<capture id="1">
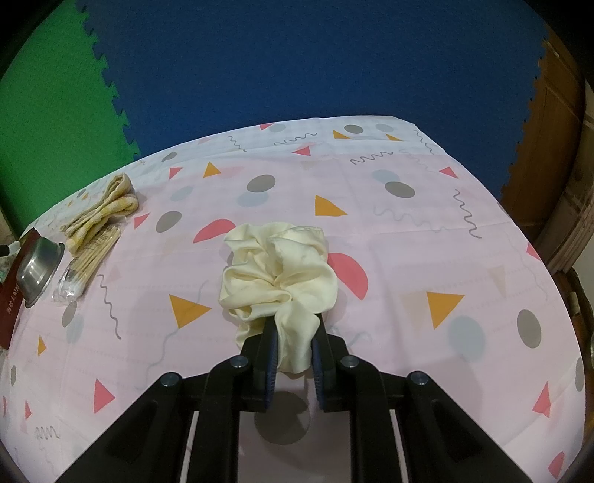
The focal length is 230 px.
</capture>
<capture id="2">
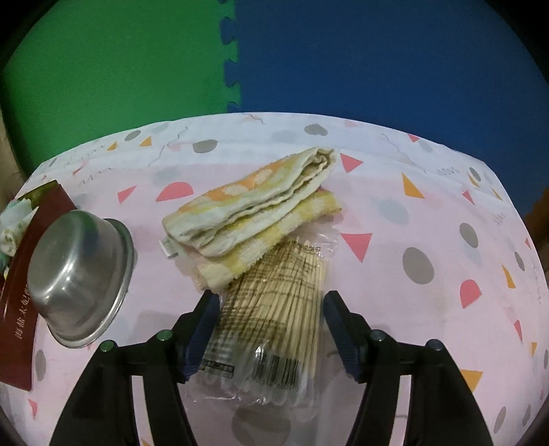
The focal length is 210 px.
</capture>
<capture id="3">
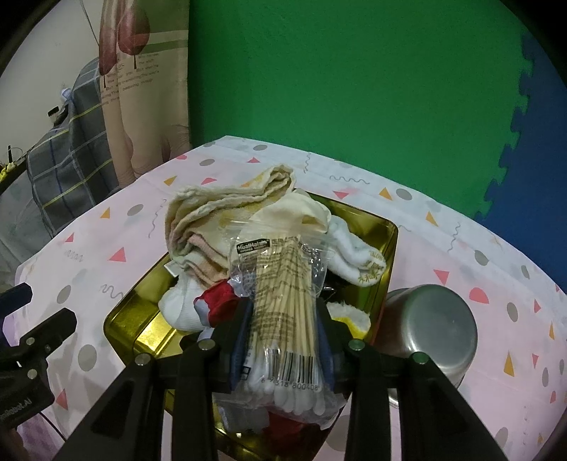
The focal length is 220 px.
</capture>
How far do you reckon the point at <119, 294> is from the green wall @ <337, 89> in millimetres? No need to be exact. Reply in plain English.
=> The direct distance between the point at <119, 294> and the green wall @ <337, 89> works out to 470 mm.
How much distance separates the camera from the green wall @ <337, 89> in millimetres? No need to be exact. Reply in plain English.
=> In camera coordinates, the green wall @ <337, 89> has a depth of 322 mm.
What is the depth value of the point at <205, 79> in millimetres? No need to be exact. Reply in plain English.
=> The point at <205, 79> sits 471 mm from the camera.
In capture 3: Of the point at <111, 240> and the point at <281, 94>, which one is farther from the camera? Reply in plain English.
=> Ranking the point at <281, 94> and the point at <111, 240> by depth, the farther comes out as the point at <281, 94>.
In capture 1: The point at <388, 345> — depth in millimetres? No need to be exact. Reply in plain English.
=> From the lens, the point at <388, 345> is about 112 mm away.
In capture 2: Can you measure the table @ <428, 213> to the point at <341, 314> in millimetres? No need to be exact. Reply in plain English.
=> The vector from the table @ <428, 213> to the point at <341, 314> has a length of 161 mm.
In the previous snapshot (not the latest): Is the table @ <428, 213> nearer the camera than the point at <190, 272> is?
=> no
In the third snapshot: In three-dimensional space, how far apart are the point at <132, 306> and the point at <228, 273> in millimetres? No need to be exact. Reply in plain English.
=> The segment joining the point at <132, 306> and the point at <228, 273> has a length of 100 mm.
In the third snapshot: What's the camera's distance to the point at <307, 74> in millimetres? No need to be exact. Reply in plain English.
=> Looking through the camera, the point at <307, 74> is about 333 mm away.
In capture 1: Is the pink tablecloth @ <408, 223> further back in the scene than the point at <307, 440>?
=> yes
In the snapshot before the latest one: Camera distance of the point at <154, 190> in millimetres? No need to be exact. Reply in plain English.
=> The depth at the point at <154, 190> is 186 mm.
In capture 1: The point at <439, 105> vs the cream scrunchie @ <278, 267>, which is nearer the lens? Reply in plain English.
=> Of the point at <439, 105> and the cream scrunchie @ <278, 267>, the shallower in depth is the cream scrunchie @ <278, 267>.
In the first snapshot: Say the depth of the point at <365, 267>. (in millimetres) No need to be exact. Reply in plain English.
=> The photo places the point at <365, 267> at a depth of 148 mm.
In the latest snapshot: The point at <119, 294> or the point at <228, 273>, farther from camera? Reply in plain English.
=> As for the point at <119, 294> and the point at <228, 273>, the farther away is the point at <119, 294>.
